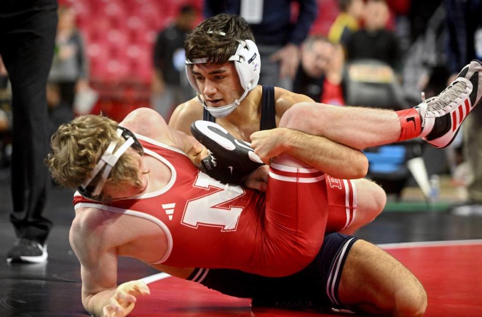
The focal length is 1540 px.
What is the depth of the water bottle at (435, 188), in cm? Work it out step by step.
Edges: (434, 174), (436, 201)
Physical size ≈ 27.6 cm
Apparent size = √((436 - 434)² + (201 - 174)²) = 27 px
Depth = focal length · physical size / apparent size = 1540 · 27.6 / 27 = 1574.2 cm
